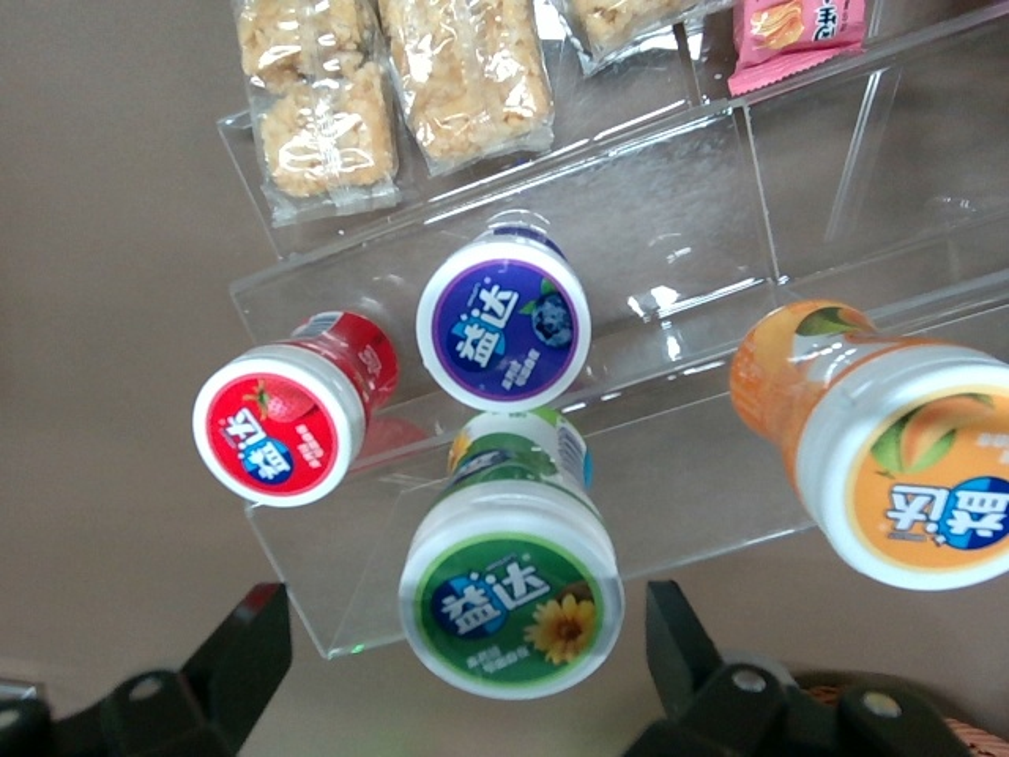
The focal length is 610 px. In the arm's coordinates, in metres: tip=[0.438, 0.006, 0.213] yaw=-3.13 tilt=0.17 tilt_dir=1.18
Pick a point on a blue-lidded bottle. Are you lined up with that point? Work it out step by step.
Blue-lidded bottle: at (505, 335)
Spot straight below the gripper: (473, 588)
Offset right in the image ≈ 0.006 m
Offset up in the image ≈ 0.055 m
Image right, in the arm's axes = (cos(yaw), sin(yaw)) = (cos(-3.13), sin(-3.13)) = (-1.000, -0.012)
Image up, in the arm's axes = (-sin(yaw), cos(yaw)) = (0.012, -1.000)
Move = offset right · image right + offset up · image up = 0.006 · (-1.000, -0.012) + 0.055 · (0.012, -1.000) = (-0.005, -0.055) m
New position = tip + move = (0.438, 0.006) + (-0.005, -0.055) = (0.433, -0.049) m
Length of the move = √((-0.005)² + (-0.055)²) = 0.055 m
Lined up (within 0.02 m)? 0.055 ≥ 0.02, so no
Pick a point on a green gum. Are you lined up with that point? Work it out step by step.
Green gum: at (508, 592)
Spot straight below the gripper: (473, 588)
Offset right in the image ≈ 0.010 m
Offset up in the image ≈ 0.006 m
Image right, in the arm's axes = (cos(yaw), sin(yaw)) = (cos(-3.13), sin(-3.13)) = (-1.000, -0.012)
Image up, in the arm's axes = (-sin(yaw), cos(yaw)) = (0.012, -1.000)
Move = offset right · image right + offset up · image up = 0.010 · (-1.000, -0.012) + 0.006 · (0.012, -1.000) = (-0.010, -0.006) m
New position = tip + move = (0.438, 0.006) + (-0.010, -0.006) = (0.428, 0.000) m
Length of the move = √((-0.010)² + (-0.006)²) = 0.012 m
Lined up (within 0.02 m)? 0.012 < 0.02, so yes
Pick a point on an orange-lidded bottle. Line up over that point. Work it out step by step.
Orange-lidded bottle: at (915, 473)
Spot straight below the gripper: (473, 588)
Offset right in the image ≈ 0.098 m
Offset up in the image ≈ 0.037 m
Image right, in the arm's axes = (cos(yaw), sin(yaw)) = (cos(-3.13), sin(-3.13)) = (-1.000, -0.012)
Image up, in the arm's axes = (-sin(yaw), cos(yaw)) = (0.012, -1.000)
Move = offset right · image right + offset up · image up = 0.098 · (-1.000, -0.012) + 0.037 · (0.012, -1.000) = (-0.098, -0.038) m
New position = tip + move = (0.438, 0.006) + (-0.098, -0.038) = (0.340, -0.032) m
Length of the move = √((-0.098)² + (-0.038)²) = 0.105 m
Lined up to begin with (within 0.02 m)? 0.105 ≥ 0.02, so no
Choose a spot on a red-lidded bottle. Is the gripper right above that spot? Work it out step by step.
Red-lidded bottle: at (273, 429)
Spot straight below the gripper: (473, 588)
Offset right in the image ≈ -0.073 m
Offset up in the image ≈ 0.023 m
Image right, in the arm's axes = (cos(yaw), sin(yaw)) = (cos(-3.13), sin(-3.13)) = (-1.000, -0.012)
Image up, in the arm's axes = (-sin(yaw), cos(yaw)) = (0.012, -1.000)
Move = offset right · image right + offset up · image up = -0.073 · (-1.000, -0.012) + 0.023 · (0.012, -1.000) = (0.073, -0.022) m
New position = tip + move = (0.438, 0.006) + (0.073, -0.022) = (0.511, -0.016) m
Length of the move = √(0.073² + (-0.022)²) = 0.076 m
Lined up (within 0.02 m)? 0.076 ≥ 0.02, so no
